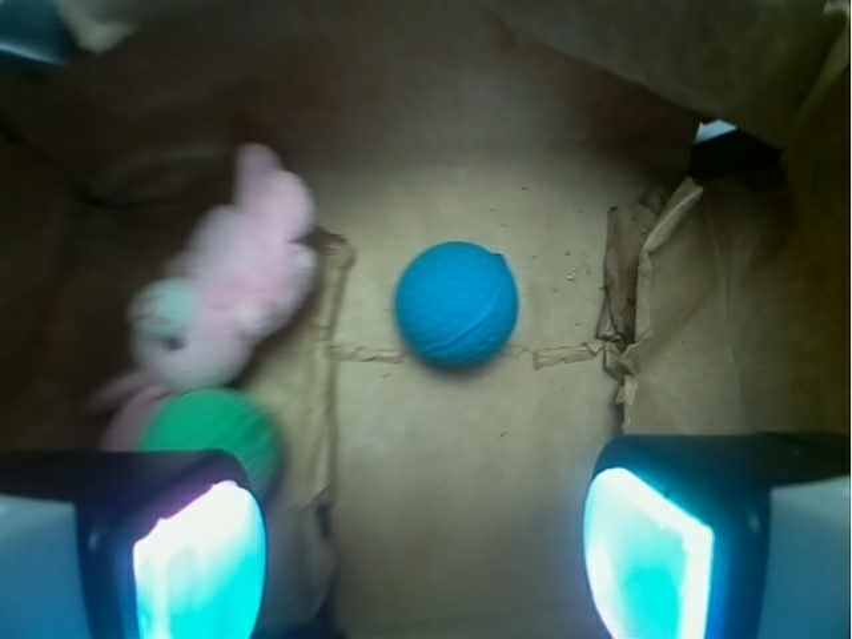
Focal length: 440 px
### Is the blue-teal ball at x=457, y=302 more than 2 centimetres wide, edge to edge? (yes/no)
Yes

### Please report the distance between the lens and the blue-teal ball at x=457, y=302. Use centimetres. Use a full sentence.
The blue-teal ball at x=457, y=302 appears at a camera distance of 12.9 centimetres.

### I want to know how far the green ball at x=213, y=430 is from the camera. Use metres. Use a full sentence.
Along the camera's viewing axis, the green ball at x=213, y=430 is 0.123 metres out.

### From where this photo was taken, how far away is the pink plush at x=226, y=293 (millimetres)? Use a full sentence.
The distance from the camera to the pink plush at x=226, y=293 is 132 millimetres.

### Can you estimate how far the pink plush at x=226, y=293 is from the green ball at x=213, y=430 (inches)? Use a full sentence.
The straight-line distance between the green ball at x=213, y=430 and the pink plush at x=226, y=293 is 1.6 inches.

